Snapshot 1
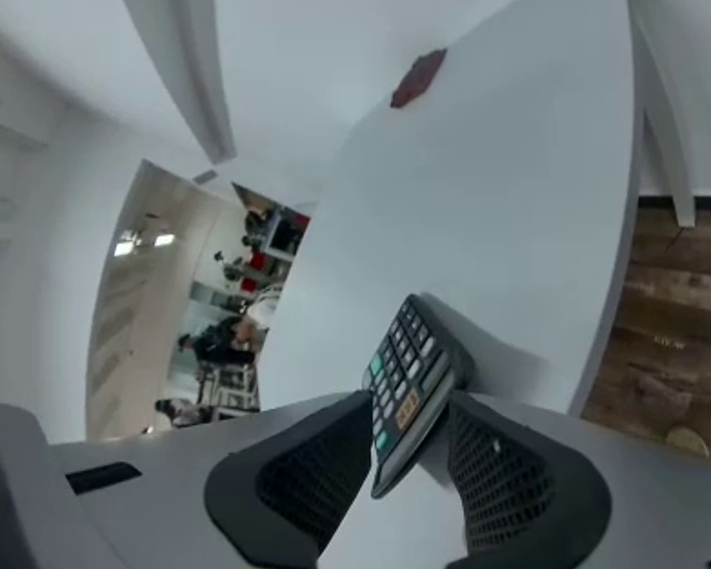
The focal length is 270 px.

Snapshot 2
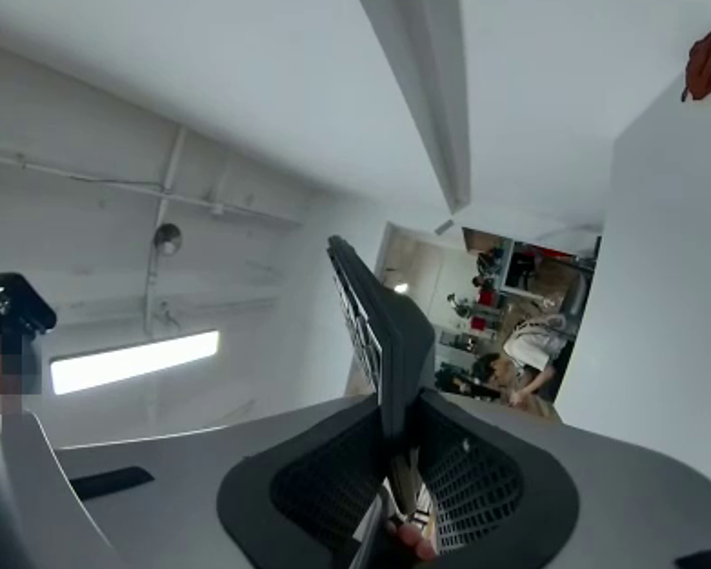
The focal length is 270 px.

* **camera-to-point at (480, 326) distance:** 494.2 cm
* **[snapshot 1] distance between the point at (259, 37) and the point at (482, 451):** 95.9 cm
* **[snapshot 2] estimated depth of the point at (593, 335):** 62.6 cm
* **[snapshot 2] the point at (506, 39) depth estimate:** 44.8 cm
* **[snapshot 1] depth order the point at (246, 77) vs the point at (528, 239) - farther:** The point at (246, 77)
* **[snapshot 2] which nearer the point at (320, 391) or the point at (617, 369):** The point at (617, 369)
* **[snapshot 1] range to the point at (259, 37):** 59.3 cm
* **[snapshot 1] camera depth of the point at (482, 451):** 8.0 cm
